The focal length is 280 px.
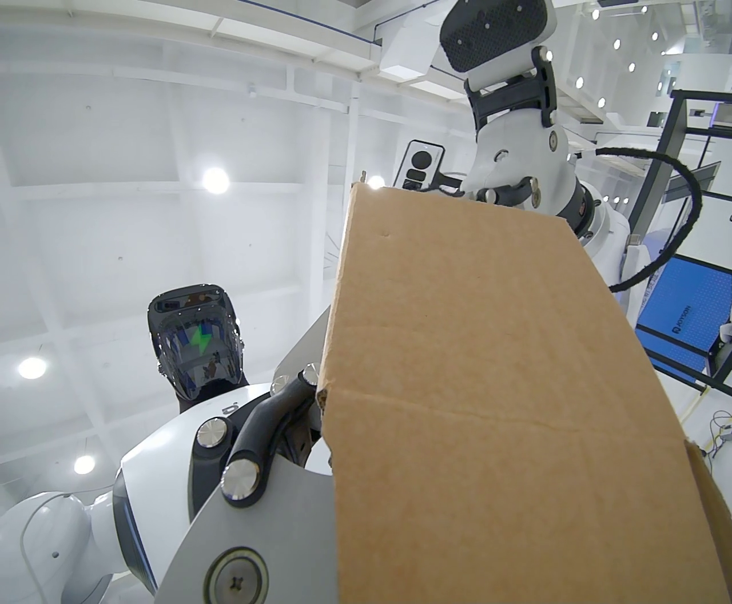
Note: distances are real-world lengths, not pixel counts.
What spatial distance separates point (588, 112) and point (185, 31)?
19.556 ft

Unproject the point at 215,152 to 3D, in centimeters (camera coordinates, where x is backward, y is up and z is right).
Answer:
(-315.9, 170.4, -141.8)

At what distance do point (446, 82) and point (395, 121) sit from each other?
0.824m

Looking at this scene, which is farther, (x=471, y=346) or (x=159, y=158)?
(x=159, y=158)

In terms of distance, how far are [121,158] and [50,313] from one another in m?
1.806

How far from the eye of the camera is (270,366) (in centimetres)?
419.8

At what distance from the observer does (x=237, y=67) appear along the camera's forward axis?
3025 mm

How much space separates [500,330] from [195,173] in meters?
3.778

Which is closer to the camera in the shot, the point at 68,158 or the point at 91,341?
the point at 68,158

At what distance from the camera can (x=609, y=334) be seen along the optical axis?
0.216ft

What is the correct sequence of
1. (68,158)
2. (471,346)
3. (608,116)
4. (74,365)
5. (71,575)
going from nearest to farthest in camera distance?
(471,346) → (71,575) → (68,158) → (74,365) → (608,116)

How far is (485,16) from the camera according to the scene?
124 mm

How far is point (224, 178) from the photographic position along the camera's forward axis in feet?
10.690

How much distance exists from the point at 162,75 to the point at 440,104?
11.659 feet

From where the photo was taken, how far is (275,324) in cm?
404.4

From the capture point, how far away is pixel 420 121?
3.994 metres

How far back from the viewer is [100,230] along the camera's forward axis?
2.903 m

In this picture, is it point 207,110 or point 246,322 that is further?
point 246,322

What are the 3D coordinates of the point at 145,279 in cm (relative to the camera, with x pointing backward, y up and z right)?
(-320.1, 23.7, -221.5)

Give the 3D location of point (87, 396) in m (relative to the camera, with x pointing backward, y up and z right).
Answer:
(-3.247, -1.127, -2.947)

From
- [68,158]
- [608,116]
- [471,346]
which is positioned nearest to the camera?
[471,346]

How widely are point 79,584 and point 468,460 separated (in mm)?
455

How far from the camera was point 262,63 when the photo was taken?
3110 millimetres
